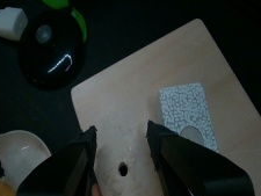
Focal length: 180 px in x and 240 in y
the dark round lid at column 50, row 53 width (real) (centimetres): 10.8
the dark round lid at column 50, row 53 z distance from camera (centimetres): 29.2
